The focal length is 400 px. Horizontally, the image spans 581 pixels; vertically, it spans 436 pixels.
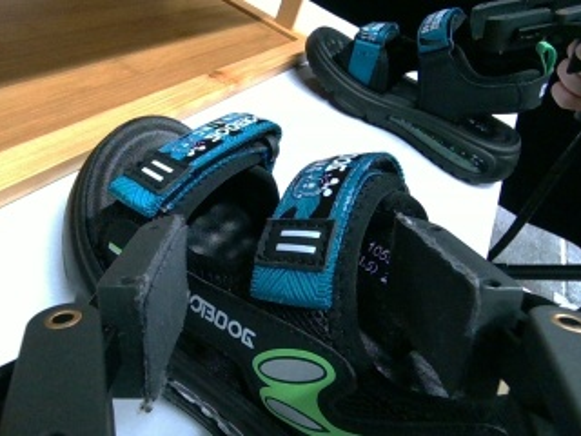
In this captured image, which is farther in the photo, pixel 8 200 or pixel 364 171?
pixel 8 200

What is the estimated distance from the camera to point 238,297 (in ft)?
0.346

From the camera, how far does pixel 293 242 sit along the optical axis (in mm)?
99

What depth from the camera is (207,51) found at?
0.997 feet

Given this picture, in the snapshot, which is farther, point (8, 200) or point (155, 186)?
point (8, 200)

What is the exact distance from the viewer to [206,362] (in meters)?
0.108

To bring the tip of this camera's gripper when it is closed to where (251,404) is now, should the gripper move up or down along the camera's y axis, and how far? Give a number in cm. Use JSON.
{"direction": "down", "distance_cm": 4.5}

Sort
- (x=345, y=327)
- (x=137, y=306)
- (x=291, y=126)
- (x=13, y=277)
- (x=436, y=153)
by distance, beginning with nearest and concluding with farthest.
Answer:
(x=137, y=306) → (x=345, y=327) → (x=13, y=277) → (x=291, y=126) → (x=436, y=153)

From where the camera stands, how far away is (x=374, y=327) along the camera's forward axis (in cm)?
10.8

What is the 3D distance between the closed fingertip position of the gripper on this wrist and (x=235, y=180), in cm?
4.3

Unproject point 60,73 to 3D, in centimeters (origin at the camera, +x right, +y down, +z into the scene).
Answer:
(-13.5, -8.5, 21.9)

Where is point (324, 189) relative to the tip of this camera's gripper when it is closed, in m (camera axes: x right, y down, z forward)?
(0.010, -0.015, -0.006)

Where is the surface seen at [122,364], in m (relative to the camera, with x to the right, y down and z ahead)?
(-0.029, 0.025, 0.066)

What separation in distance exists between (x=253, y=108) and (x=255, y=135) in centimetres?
14.5

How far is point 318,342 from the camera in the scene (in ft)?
0.311

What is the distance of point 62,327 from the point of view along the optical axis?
58mm

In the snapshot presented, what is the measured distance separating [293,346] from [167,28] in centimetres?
29.8

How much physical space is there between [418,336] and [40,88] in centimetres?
22.3

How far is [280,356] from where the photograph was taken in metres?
0.099

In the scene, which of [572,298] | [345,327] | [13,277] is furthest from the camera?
[572,298]

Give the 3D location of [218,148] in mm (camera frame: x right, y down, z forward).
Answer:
(-24, -24, 132)

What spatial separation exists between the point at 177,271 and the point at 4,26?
251 mm

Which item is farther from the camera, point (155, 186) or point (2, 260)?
point (2, 260)

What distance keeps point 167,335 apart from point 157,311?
0.033ft

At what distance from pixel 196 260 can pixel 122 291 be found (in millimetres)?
36

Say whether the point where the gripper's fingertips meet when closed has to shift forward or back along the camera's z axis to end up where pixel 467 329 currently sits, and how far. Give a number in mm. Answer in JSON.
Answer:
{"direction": "back", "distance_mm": 41}

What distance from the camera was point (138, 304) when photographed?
0.063 metres
